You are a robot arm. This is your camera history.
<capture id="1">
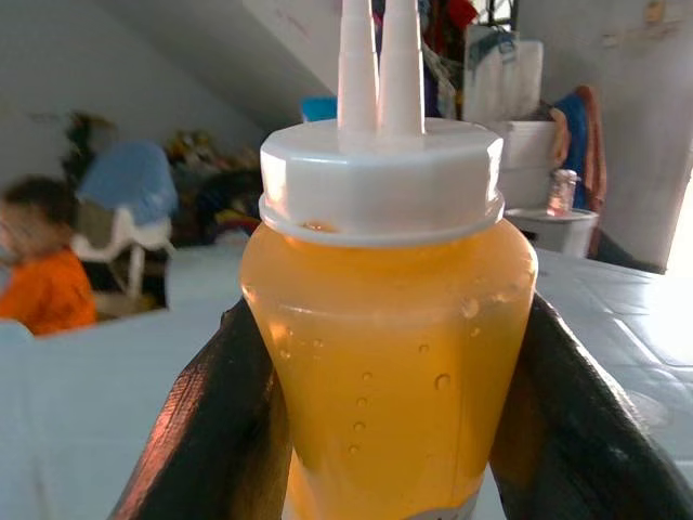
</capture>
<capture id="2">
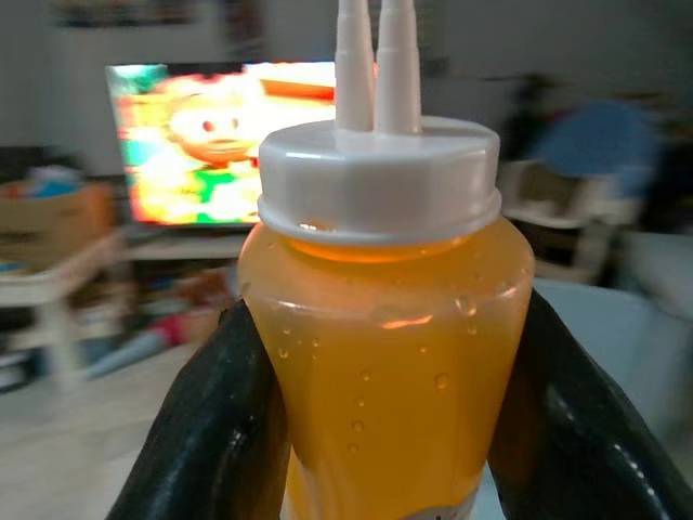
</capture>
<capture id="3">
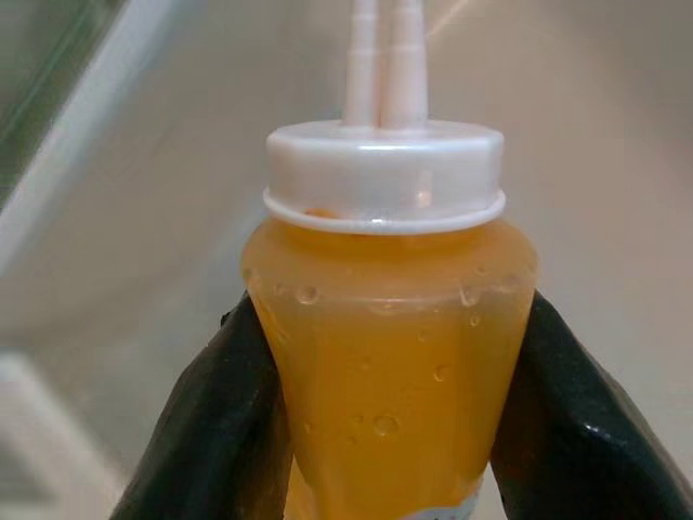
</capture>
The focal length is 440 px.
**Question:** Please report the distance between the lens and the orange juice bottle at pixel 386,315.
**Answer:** It's 5.7cm away.

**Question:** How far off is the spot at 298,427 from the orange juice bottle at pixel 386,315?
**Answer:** ~2.4cm

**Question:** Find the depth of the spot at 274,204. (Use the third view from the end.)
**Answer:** Close to 6.3cm.

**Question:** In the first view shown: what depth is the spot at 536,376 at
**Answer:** Estimated at 6.1cm.

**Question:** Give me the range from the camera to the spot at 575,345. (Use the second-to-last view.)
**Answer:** Depth: 6.3cm.

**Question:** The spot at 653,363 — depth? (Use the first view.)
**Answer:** 38.7cm, roughly.

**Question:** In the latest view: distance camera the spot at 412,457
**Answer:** Depth: 6.5cm.

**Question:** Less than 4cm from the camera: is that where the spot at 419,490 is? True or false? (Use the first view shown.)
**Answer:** false

